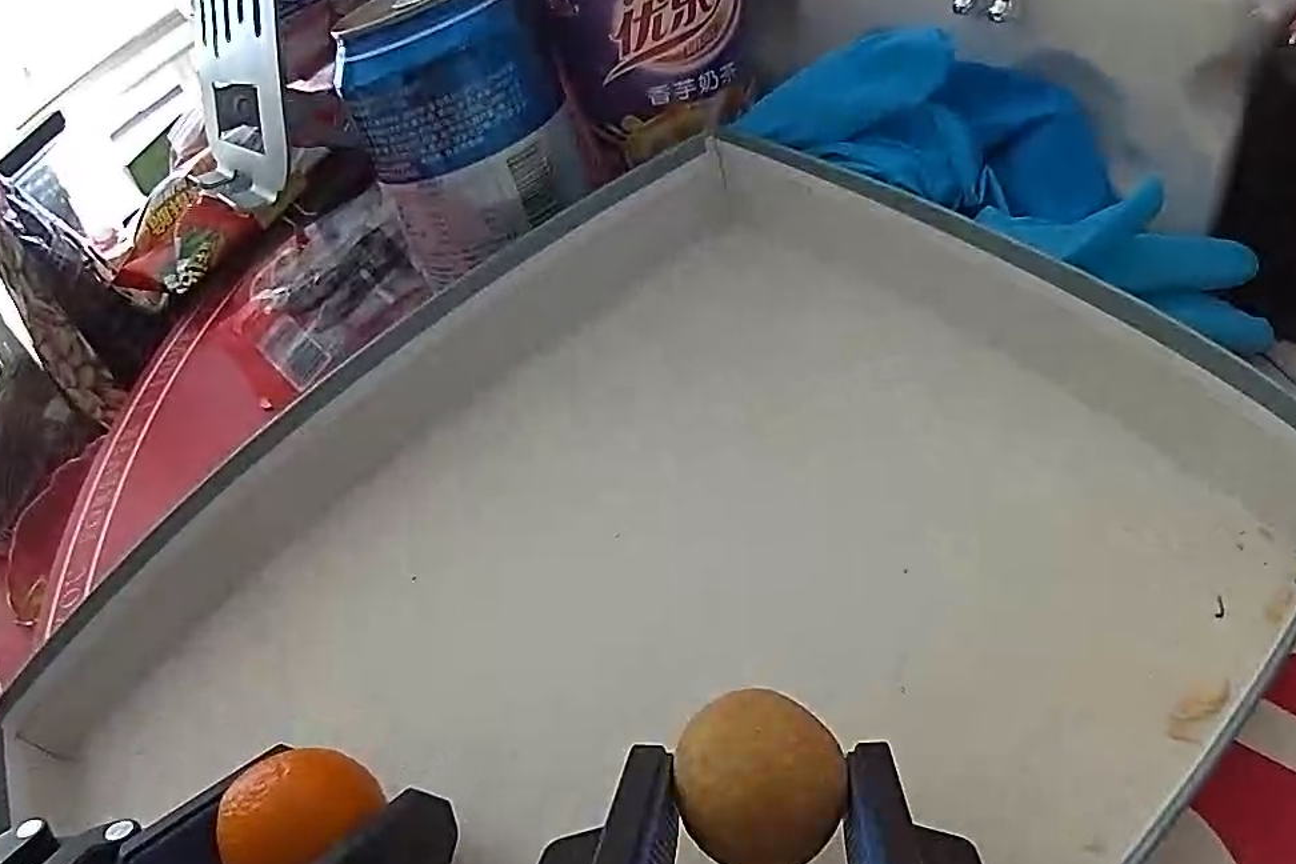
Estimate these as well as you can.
Prompt: I need the width of the small brown round fruit at <763, 774>. I need it in inches.
Response: roughly 1.0 in

Prompt: how far away is the small brown round fruit at <763, 774> from the camera in this shot
I need it in inches.
Response: roughly 4.2 in

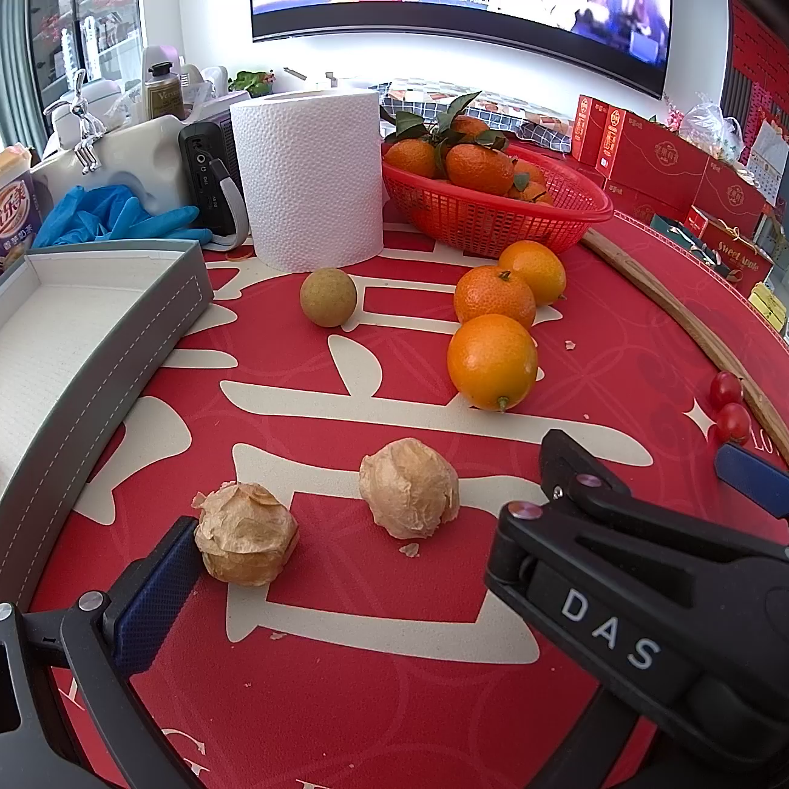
Prompt: I need the width of the round brown-green fruit at <328, 294>. I need it in inches.
Response: roughly 1.0 in

Prompt: how far away is the basket from the camera in this shot
I need it in inches.
Response: roughly 6.9 in

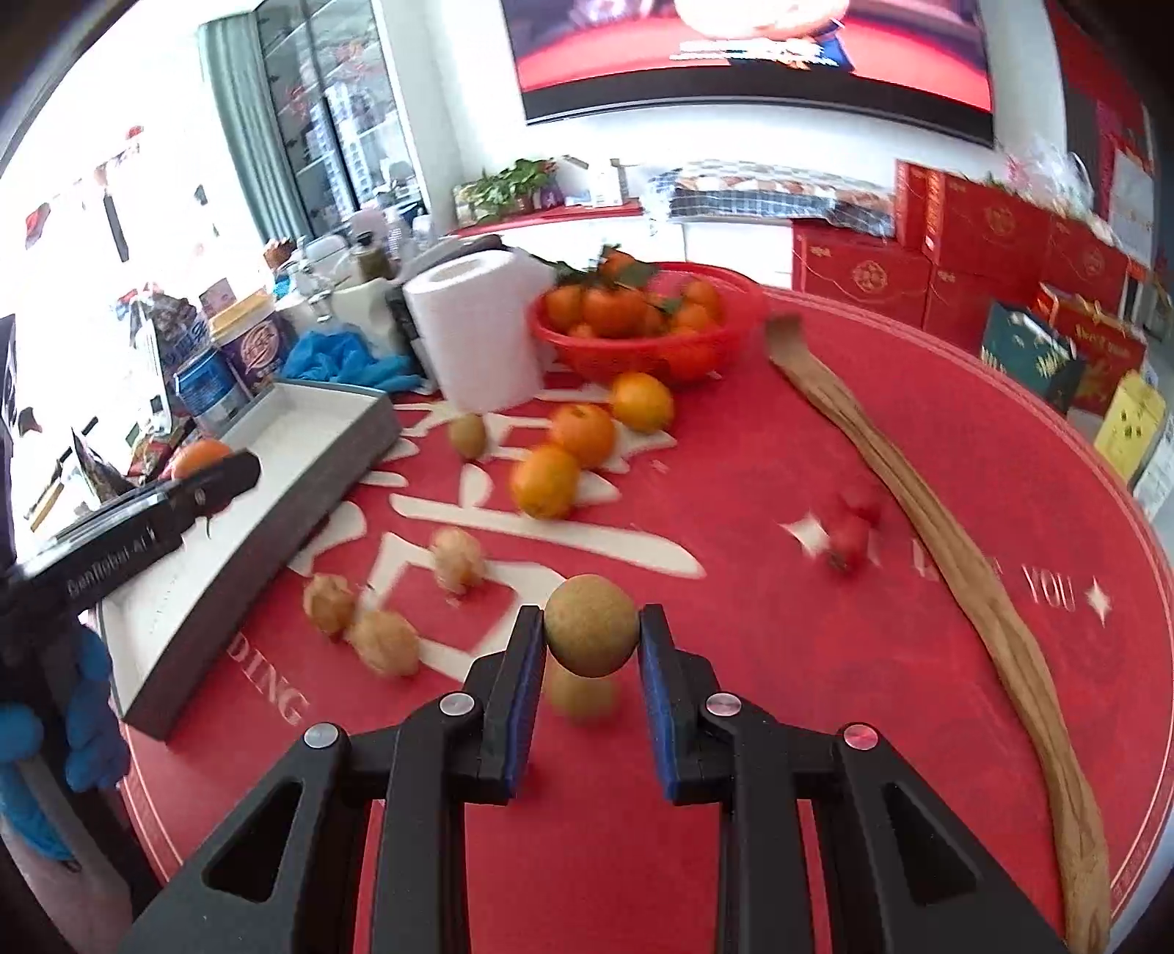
Prompt: how far away is the long wooden strip from the camera in this shot
I need it in inches.
Response: roughly 5.8 in

